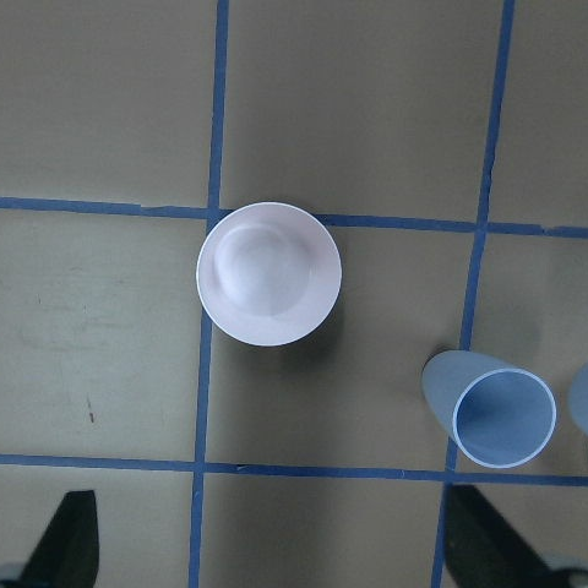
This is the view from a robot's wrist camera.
**Question:** Can you confirm the cup at (x=495, y=407) lies to the right of the end effector? (Y/N)
**Answer:** Y.

**Question:** If the hand keeps moving straight where it points, how far until the fingertips are level with the cup at (x=495, y=407) (cm)? Number only.
**Answer:** 30.9

